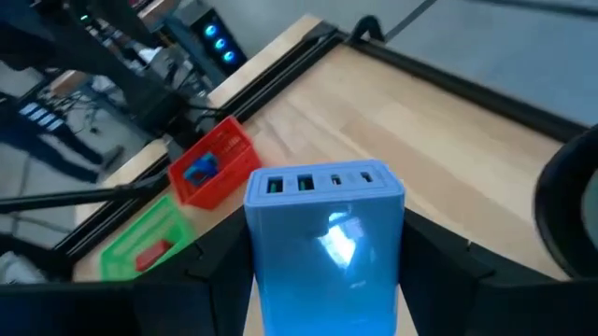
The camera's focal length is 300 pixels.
distance from the surface at (419, 166) to the surface at (197, 49) ... 73 inches
distance camera to the surface at (402, 91) ... 19 inches
sensor-to-surface at (372, 215) distance ... 3 inches
